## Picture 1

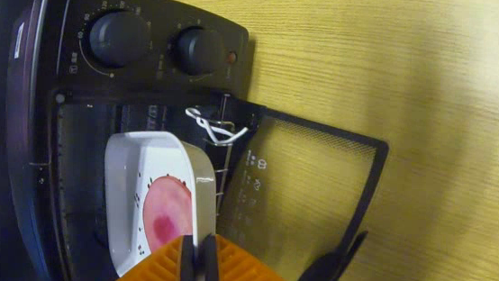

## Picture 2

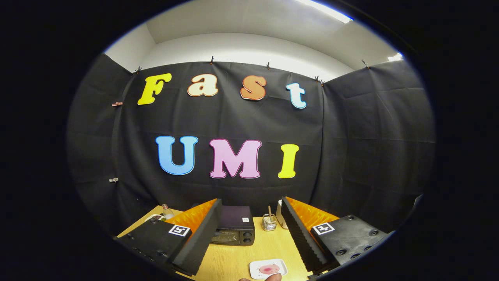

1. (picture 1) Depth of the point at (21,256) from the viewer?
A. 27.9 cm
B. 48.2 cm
B. 48.2 cm
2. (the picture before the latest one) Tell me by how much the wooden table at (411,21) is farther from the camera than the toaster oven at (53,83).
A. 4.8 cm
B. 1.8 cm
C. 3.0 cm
A. 4.8 cm
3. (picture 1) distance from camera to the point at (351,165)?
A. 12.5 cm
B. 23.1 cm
B. 23.1 cm
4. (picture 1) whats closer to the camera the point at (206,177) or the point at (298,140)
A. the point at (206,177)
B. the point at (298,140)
A. the point at (206,177)
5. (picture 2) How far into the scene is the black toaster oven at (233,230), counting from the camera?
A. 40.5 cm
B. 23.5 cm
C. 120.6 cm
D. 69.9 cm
A. 40.5 cm
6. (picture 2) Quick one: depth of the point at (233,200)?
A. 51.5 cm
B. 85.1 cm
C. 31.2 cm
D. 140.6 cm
B. 85.1 cm
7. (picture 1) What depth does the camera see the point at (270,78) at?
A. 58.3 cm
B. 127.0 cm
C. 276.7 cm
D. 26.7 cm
D. 26.7 cm
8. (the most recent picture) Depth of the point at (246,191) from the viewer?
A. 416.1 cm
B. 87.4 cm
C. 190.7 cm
B. 87.4 cm
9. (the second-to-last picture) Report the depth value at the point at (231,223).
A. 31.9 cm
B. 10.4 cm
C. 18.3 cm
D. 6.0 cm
A. 31.9 cm
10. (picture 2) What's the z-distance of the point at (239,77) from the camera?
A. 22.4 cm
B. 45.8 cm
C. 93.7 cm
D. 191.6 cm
C. 93.7 cm
